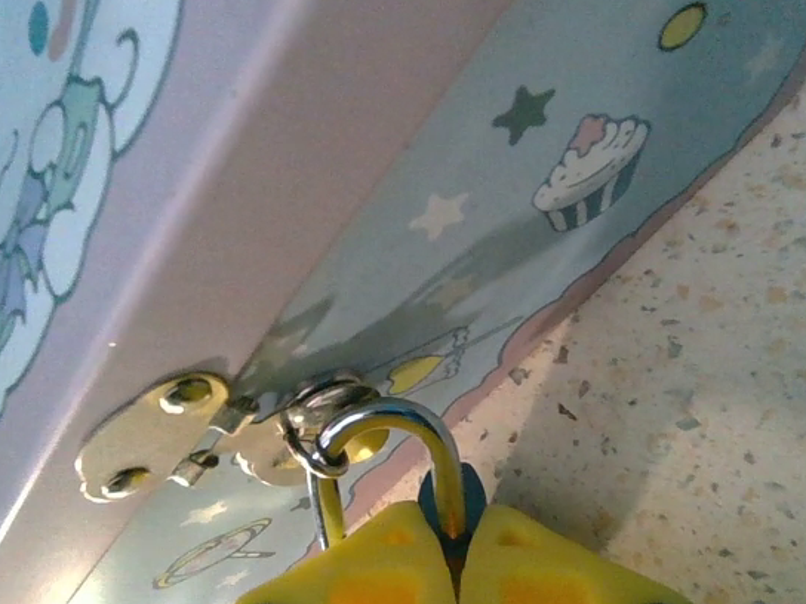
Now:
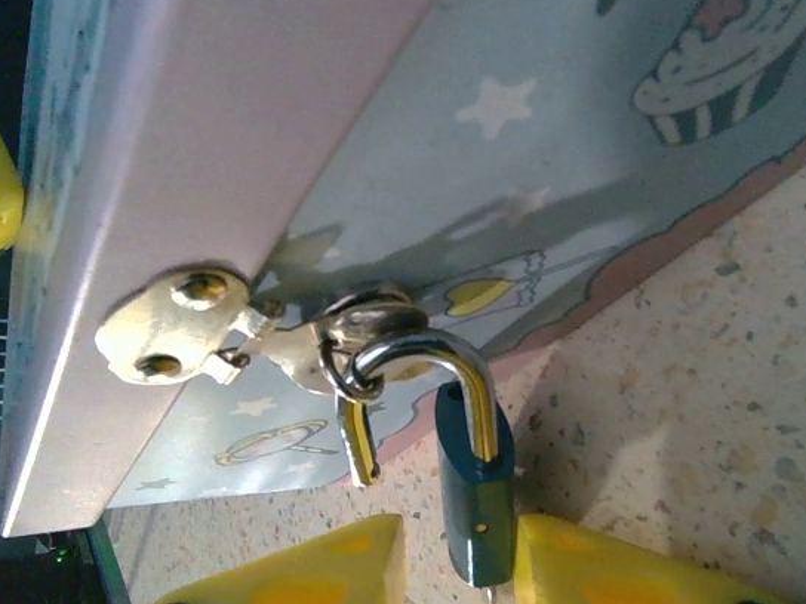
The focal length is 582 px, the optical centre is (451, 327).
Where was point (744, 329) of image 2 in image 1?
[708, 480]
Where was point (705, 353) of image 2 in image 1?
[674, 500]
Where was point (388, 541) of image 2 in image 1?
on the gripper
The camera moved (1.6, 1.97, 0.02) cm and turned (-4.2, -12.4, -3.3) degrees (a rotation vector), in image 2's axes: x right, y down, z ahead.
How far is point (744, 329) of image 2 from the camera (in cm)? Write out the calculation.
Match in image 1: (708, 480)
Lens distortion: small
Without the rotation = (708, 480) rotated by (4.2, 12.4, 3.3) degrees = (861, 472)
Parallax in y = 472 - 329 = 143 px
Pixels from centre = 472 - 327 = 145 px
Depth = (focal length * move down - pixels from centre * move ahead) / parallax = (582 * 1.97 - 145 * 0.02) / 143 = (1146.54 - 2.9) / 143 = 1143.64 / 143 = 8.0 cm
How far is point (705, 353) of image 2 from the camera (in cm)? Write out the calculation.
Match in image 1: (674, 500)
Lens distortion: small
Without the rotation = (674, 500) rotated by (4.2, 12.4, 3.3) degrees = (817, 489)
Parallax in y = 489 - 353 = 136 px
Pixels from centre = 489 - 327 = 162 px
Depth = (focal length * move down - pixels from centre * move ahead) / parallax = (582 * 1.97 - 162 * 0.02) / 136 = (1146.54 - 3.24) / 136 = 1143.3 / 136 = 8.4 cm
